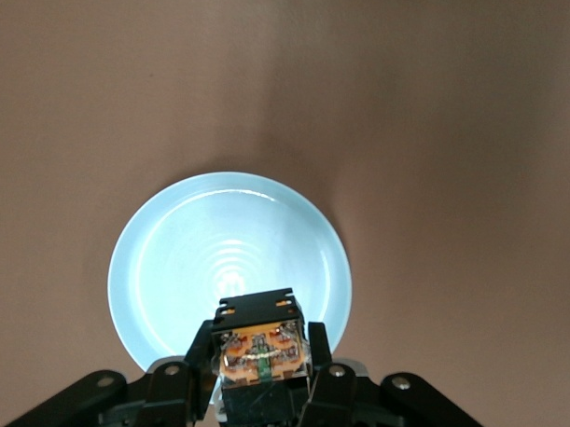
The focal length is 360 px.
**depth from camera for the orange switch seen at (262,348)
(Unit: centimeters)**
12.5 cm or so.

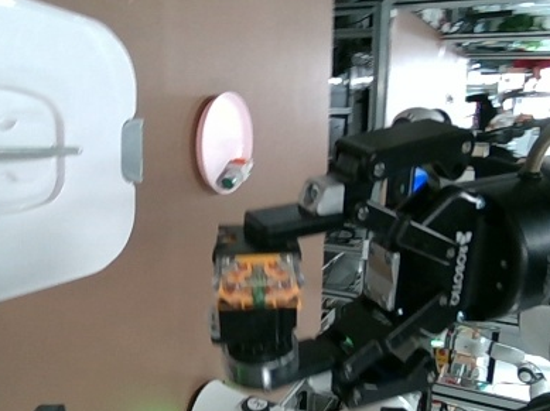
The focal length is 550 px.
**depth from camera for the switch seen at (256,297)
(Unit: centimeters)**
18.5 cm or so.

